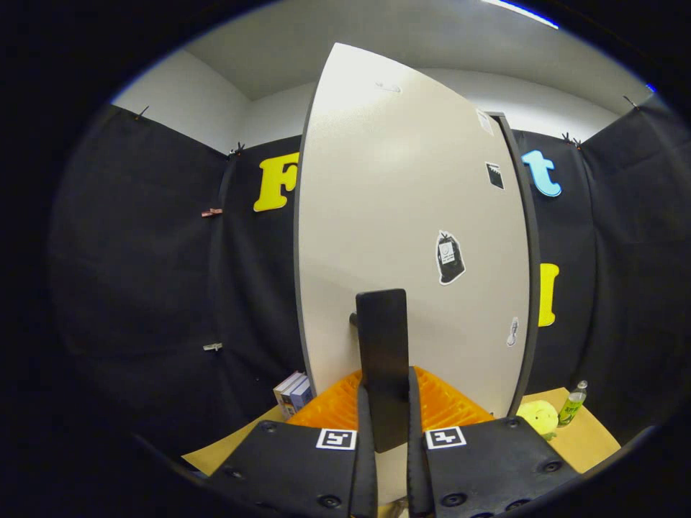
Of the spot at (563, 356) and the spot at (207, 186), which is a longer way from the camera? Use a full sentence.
Given the spot at (563, 356) and the spot at (207, 186), the farther one from the lens is the spot at (207, 186).

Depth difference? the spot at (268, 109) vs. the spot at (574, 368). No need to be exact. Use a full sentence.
Compared with the spot at (574, 368), the spot at (268, 109) is farther from the lens by 591 millimeters.

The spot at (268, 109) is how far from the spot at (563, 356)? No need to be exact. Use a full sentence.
The distance from the spot at (563, 356) to the spot at (268, 109) is 2290 millimeters.

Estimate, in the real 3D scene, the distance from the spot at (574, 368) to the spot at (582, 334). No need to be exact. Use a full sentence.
The spot at (574, 368) and the spot at (582, 334) sit about 215 millimeters from each other.

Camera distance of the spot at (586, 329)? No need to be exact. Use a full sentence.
The camera sees the spot at (586, 329) at a depth of 589 millimeters.

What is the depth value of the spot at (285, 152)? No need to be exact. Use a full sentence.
Relative to the camera, the spot at (285, 152) sits at a depth of 1046 millimeters.

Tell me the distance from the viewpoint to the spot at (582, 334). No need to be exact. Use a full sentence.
Measured from the camera, the spot at (582, 334) is 595 millimeters away.

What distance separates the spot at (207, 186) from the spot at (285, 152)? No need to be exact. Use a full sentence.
Taking depth into account, the spot at (207, 186) and the spot at (285, 152) are 446 millimeters apart.

